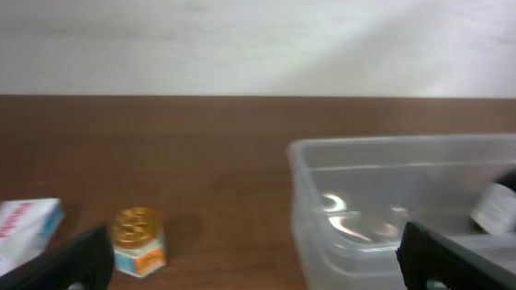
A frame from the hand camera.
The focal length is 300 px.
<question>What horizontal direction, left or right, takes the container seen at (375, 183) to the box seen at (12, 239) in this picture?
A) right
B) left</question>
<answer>B</answer>
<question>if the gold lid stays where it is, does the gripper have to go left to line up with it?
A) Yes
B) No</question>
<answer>A</answer>
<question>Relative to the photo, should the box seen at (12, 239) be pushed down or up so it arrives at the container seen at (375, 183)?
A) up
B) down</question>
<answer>A</answer>
